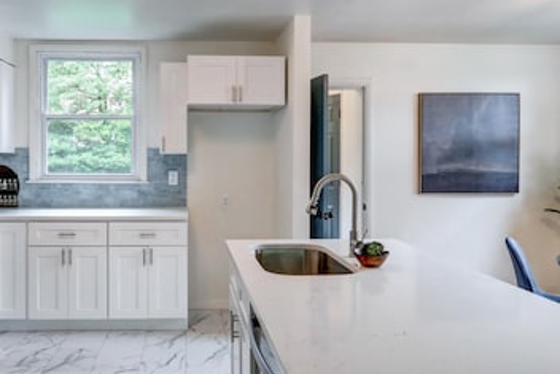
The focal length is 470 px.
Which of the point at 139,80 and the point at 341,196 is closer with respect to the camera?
the point at 139,80

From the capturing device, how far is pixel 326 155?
137 inches

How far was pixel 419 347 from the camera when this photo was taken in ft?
4.05

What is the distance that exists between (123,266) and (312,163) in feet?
5.47

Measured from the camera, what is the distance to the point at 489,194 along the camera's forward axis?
4.73m

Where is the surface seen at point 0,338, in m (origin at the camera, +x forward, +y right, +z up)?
(3.33, -2.13, -1.16)

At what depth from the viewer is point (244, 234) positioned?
4.26m

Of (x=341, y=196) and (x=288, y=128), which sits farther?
(x=341, y=196)

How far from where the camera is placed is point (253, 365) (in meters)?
1.66

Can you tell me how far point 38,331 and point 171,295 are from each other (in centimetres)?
108

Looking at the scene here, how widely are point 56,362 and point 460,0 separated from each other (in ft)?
12.0

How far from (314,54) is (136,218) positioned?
2.23 metres

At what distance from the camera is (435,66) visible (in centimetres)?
460

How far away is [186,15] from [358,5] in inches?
47.8

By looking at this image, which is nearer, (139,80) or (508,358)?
(508,358)

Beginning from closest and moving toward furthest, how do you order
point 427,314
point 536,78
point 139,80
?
point 427,314, point 139,80, point 536,78

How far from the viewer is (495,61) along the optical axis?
15.4 ft

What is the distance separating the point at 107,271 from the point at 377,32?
298 cm

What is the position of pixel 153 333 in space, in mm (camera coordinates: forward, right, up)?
(3637, -1010, -1150)

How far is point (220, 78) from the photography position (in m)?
3.67

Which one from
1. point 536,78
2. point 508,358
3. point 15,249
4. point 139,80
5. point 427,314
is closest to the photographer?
point 508,358

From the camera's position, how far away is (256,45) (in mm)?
4245

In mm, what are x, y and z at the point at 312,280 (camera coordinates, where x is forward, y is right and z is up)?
(1809, 107, -346)
